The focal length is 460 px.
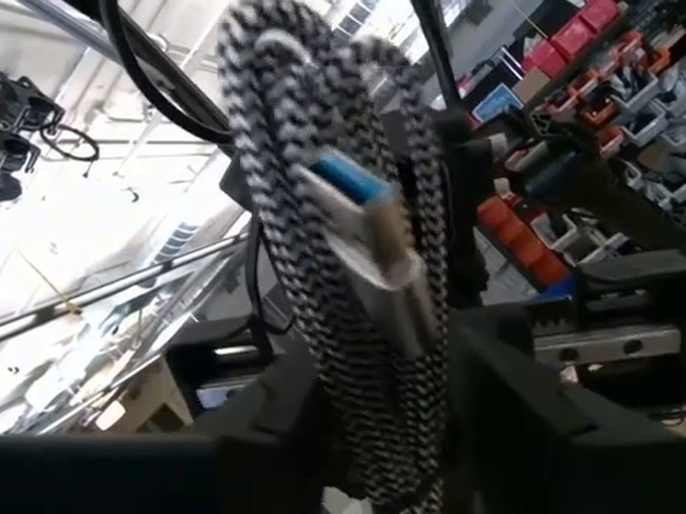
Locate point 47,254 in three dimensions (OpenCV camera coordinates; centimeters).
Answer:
(-229.1, -1.6, 358.4)

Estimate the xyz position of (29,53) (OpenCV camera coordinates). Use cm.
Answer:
(-160.0, -103.8, 235.8)

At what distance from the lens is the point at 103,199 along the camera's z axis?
365.8 cm

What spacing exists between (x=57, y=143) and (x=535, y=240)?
275.3 cm

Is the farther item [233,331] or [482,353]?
[233,331]

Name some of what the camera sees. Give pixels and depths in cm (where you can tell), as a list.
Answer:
- cable (378,343)
- blue insert (346,182): 5.7 cm

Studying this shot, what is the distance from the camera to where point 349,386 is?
0.238 ft

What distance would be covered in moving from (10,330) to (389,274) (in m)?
3.43

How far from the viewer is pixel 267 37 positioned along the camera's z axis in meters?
0.06

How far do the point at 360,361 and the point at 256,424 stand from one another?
0.060 ft

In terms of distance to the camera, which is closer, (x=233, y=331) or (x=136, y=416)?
(x=233, y=331)

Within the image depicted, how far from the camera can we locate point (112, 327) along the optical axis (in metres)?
4.84

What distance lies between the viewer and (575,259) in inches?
87.07

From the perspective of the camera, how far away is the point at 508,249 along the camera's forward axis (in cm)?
271.9

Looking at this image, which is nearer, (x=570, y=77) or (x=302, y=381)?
(x=302, y=381)

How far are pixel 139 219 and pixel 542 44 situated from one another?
3591 mm

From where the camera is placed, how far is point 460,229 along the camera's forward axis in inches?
6.75

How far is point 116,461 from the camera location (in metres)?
0.04
